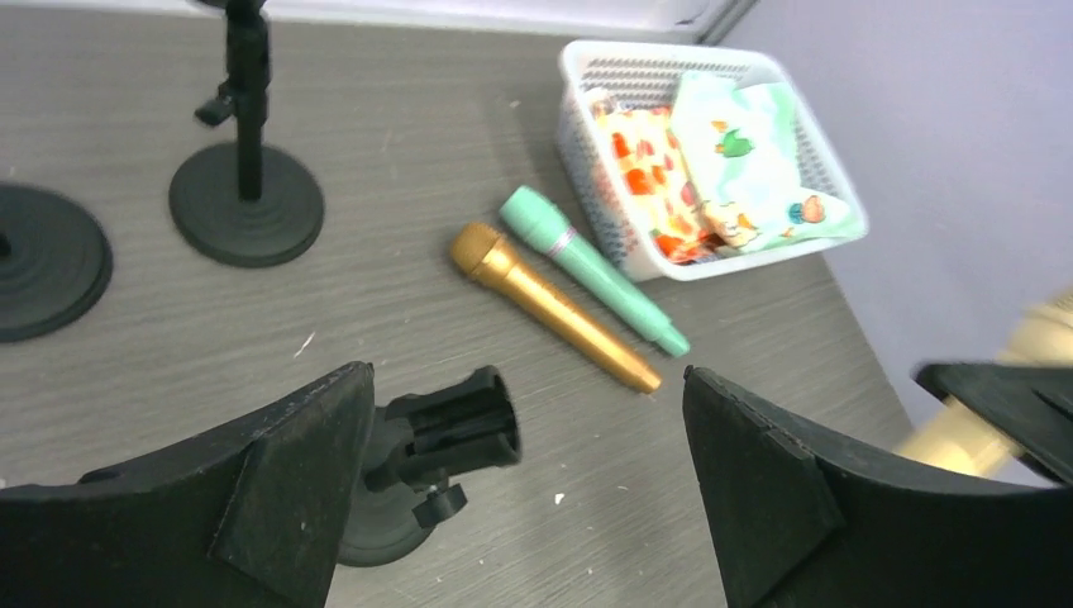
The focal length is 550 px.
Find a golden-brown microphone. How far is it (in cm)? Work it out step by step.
Location: (486, 259)
Edges: (459, 233), (637, 389)
Apparent size = √((637 - 459)² + (389 - 233)²) = 237 px
Actual size ≈ 21.9 cm
Depth = focal length × actual size / apparent size = 550 × 21.9 / 237 = 50.8 cm
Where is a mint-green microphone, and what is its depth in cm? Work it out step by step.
Location: (534, 218)
Edges: (509, 199), (689, 343)
Apparent size = √((689 - 509)² + (343 - 199)²) = 231 px
Actual size ≈ 23.0 cm
Depth = focal length × actual size / apparent size = 550 × 23.0 / 231 = 54.8 cm
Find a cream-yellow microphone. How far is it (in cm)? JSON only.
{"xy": [959, 443], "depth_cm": 26.8}
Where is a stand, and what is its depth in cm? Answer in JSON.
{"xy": [53, 241], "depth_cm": 36.1}
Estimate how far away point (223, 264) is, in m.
0.41
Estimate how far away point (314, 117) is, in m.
0.50
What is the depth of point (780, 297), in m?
0.68
